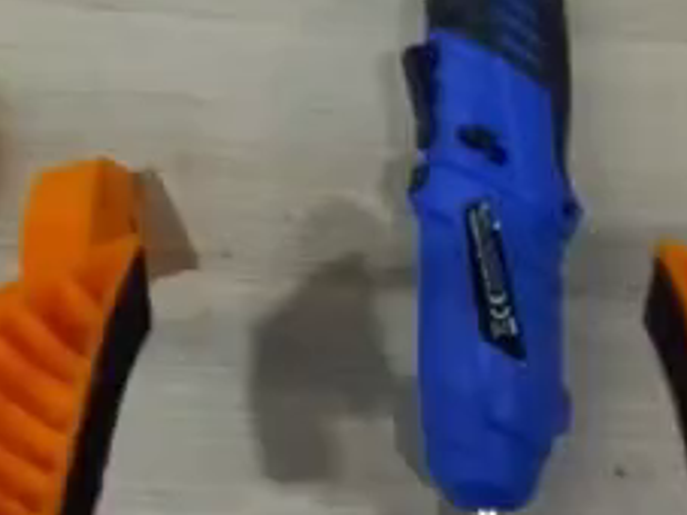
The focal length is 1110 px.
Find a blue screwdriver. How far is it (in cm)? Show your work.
Location: (488, 68)
Edges: (417, 235), (577, 227)
Apparent span = √((577 − 417)² + (235 − 227)²) = 160 px
Real span ≈ 5.3 cm
Distance from the camera = focal length × real span / apparent span = 1110 × 5.3 / 160 = 36.8 cm
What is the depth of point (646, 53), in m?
0.396
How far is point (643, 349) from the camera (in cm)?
38.6
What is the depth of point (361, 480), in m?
0.383
